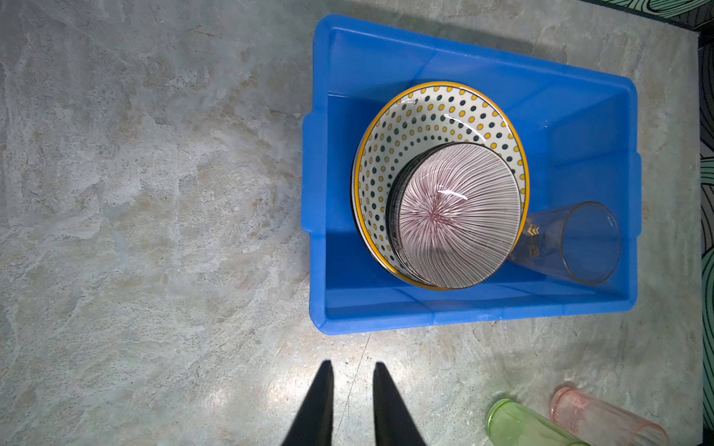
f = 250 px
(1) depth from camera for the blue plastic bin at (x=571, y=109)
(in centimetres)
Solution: Approximately 32.1 cm
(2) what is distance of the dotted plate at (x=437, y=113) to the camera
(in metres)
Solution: Approximately 0.282 m
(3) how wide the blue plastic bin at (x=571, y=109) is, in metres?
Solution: Approximately 0.238 m
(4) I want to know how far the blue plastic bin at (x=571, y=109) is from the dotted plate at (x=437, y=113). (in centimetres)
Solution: Approximately 19.1 cm
